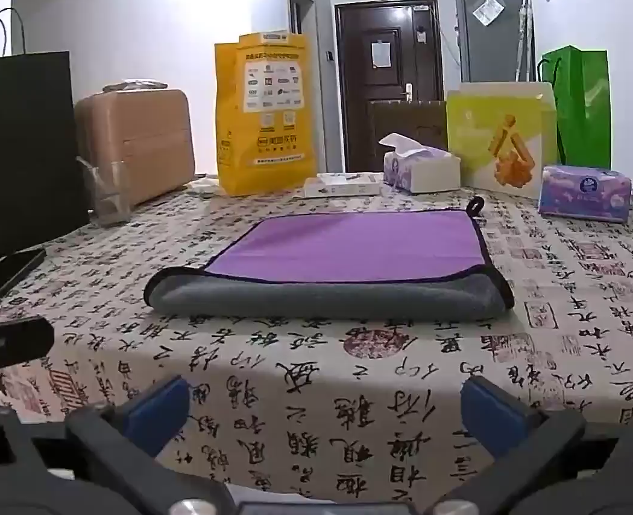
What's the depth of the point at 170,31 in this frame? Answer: About 119.5 in
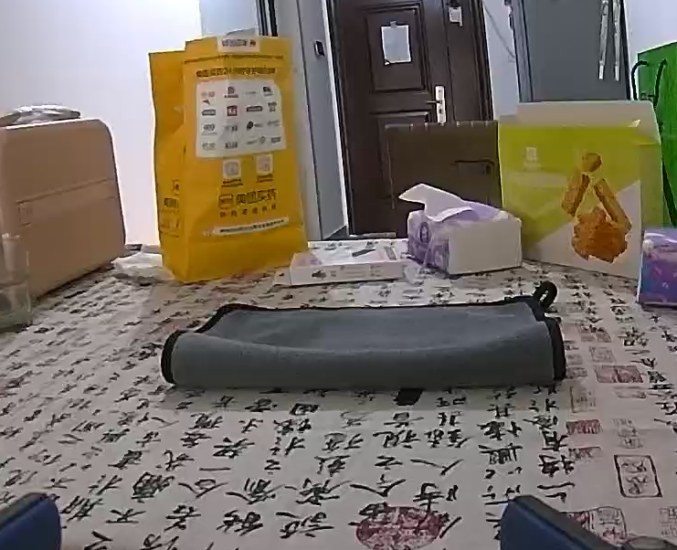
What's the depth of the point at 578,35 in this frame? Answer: About 123.4 in
